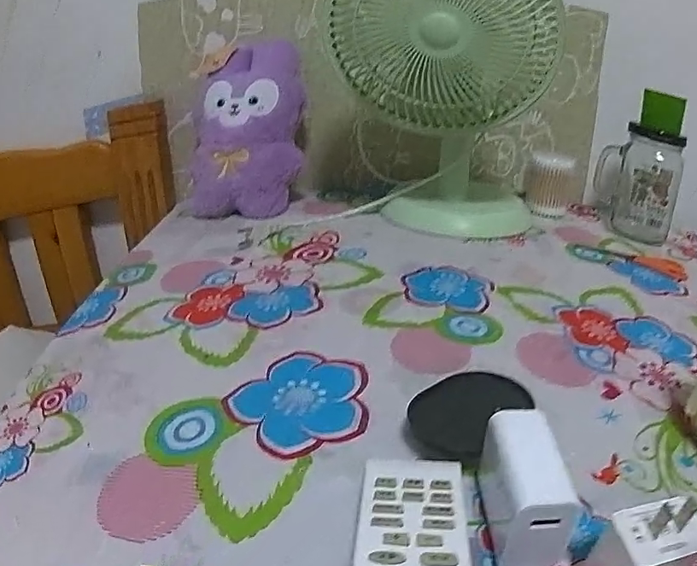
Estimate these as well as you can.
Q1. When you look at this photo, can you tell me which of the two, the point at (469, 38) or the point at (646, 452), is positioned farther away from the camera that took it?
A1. The point at (469, 38), by depth.

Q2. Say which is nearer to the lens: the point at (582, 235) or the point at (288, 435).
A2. Closer: the point at (288, 435)

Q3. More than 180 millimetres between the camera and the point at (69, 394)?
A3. Yes.

